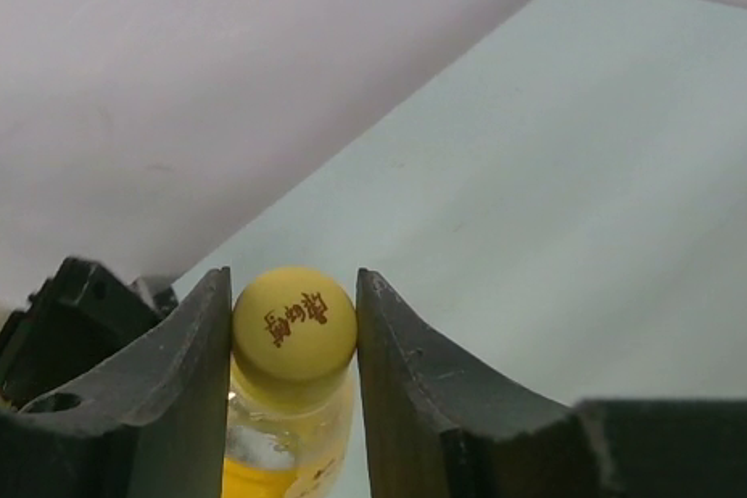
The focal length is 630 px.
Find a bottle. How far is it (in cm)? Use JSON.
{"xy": [292, 387], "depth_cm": 13.2}
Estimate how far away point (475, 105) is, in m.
0.784
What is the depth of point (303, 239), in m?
0.780
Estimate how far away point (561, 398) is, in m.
0.496
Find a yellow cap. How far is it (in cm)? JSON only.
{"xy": [292, 315], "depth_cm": 13.6}
